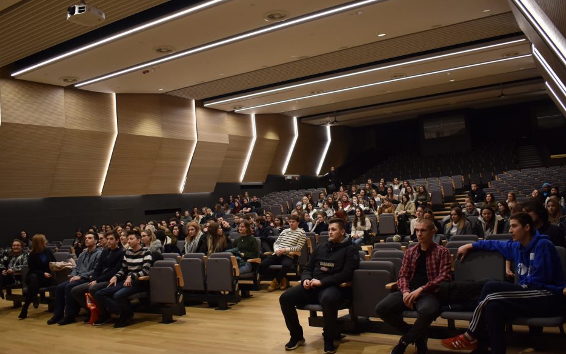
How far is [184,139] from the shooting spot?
15.2 meters

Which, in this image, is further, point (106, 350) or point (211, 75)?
point (211, 75)

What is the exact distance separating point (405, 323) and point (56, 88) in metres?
11.3

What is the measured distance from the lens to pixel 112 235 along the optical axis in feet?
19.4

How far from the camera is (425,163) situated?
874 inches

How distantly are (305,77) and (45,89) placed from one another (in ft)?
22.4

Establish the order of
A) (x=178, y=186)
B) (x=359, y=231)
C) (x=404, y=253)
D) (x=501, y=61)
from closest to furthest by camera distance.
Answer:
(x=404, y=253) → (x=359, y=231) → (x=501, y=61) → (x=178, y=186)

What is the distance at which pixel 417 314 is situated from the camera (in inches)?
141

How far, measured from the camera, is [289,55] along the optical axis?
10.9 meters

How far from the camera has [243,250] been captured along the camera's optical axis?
22.8 ft

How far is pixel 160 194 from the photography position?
15453mm

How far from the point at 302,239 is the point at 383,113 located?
1472cm

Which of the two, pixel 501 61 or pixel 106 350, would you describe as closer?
pixel 106 350

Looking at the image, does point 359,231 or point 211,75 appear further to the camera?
point 211,75

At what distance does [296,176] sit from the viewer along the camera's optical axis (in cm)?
2146

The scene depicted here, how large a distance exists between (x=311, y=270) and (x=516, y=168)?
17.6 m

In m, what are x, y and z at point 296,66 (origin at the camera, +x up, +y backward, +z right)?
(2.82, -12.12, 0.33)

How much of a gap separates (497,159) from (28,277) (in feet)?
61.7

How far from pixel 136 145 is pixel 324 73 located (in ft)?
19.4

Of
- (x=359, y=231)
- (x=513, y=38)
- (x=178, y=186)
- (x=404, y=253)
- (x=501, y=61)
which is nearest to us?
(x=404, y=253)

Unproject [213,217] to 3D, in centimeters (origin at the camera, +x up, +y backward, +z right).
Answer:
(-113, -1310, -192)

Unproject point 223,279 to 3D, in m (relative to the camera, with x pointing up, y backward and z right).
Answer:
(-1.31, -6.04, -0.75)

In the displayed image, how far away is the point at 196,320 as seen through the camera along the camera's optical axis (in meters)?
5.62
